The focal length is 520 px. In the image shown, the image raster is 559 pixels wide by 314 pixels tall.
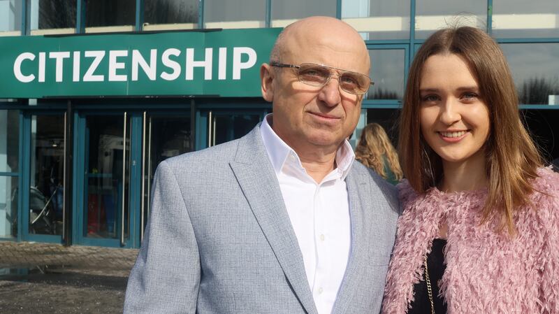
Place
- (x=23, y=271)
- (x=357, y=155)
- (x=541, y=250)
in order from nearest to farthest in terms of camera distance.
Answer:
(x=541, y=250)
(x=357, y=155)
(x=23, y=271)

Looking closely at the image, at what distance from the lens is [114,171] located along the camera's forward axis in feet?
29.5

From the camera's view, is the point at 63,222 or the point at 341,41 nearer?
the point at 341,41

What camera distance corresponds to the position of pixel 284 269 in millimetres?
1784

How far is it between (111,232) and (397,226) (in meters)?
7.67

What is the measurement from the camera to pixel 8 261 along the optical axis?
8.00m

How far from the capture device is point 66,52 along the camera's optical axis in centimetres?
871

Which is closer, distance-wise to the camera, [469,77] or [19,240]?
[469,77]

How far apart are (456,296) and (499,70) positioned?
0.85 m

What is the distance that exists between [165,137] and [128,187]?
1.05 meters

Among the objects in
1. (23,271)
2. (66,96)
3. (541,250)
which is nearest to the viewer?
(541,250)

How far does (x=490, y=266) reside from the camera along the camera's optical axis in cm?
186

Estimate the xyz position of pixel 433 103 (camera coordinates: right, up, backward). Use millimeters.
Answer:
(621, 217, -2105)

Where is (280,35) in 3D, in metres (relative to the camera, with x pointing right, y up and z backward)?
(0.00, 0.50, -2.15)

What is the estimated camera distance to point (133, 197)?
8.77m

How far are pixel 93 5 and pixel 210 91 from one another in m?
2.89

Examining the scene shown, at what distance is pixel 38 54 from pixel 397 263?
27.6 feet

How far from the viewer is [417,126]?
2.20m

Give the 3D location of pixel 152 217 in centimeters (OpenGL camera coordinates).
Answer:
(-45, -22, -187)

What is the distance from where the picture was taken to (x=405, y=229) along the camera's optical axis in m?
2.17

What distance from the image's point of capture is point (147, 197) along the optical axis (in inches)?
346

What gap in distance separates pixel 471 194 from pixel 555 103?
6.50m

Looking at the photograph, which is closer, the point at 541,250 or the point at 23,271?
the point at 541,250
